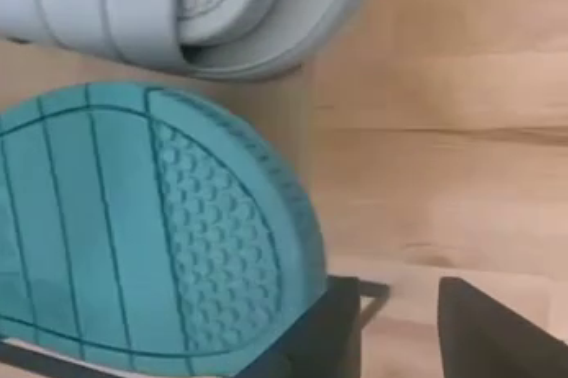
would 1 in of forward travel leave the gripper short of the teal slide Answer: yes
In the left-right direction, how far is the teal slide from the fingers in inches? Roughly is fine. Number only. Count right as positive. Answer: -4
